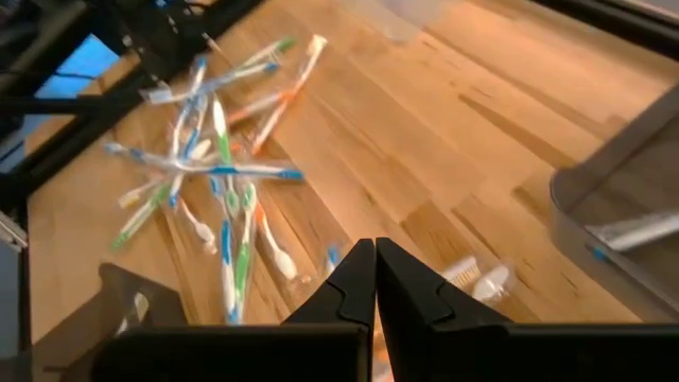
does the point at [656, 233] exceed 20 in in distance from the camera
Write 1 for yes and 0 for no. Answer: 0
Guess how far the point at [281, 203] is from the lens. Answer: Around 15.1 in.
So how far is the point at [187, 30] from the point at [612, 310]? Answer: Somewhere around 25.5 in.
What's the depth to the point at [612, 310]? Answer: The point at [612, 310] sits about 9.4 in away.
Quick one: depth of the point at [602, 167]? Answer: 10.9 in or so.
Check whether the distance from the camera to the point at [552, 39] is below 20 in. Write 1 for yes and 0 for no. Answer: 1
